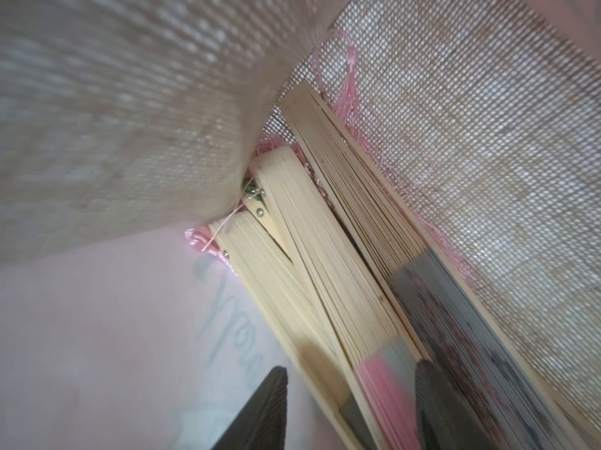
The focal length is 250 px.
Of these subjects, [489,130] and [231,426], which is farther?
[489,130]

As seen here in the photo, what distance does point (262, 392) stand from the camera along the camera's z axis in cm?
7.7

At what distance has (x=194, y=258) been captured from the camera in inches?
6.69

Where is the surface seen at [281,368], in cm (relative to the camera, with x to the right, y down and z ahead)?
(-0.6, 4.7, 8.9)

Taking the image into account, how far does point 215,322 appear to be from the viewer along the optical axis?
6.27 inches

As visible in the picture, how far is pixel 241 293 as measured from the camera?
16.9 cm

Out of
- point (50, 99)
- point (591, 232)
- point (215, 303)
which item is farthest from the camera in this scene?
point (215, 303)

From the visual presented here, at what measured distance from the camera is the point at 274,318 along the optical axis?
0.13m

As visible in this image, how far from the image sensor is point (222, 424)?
0.14m

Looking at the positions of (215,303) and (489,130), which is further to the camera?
(215,303)

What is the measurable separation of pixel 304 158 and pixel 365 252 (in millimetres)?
65

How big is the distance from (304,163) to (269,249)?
52 mm

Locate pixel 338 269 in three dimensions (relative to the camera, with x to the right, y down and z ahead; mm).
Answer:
(19, 21, 122)

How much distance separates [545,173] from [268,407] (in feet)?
0.50

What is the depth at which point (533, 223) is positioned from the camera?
119mm

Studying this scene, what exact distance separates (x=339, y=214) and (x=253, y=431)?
93mm

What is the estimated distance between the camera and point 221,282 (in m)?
0.17

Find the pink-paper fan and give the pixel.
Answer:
[382,401]
